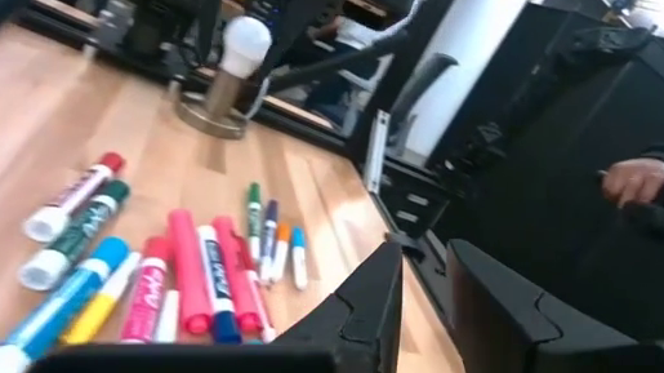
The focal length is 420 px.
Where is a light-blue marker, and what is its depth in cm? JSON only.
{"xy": [1, 369], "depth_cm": 18.4}
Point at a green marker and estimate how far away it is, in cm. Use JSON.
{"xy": [56, 260], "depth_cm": 24.3}
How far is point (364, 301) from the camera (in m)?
0.071
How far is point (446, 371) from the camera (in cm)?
38.3
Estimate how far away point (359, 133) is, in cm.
74.9
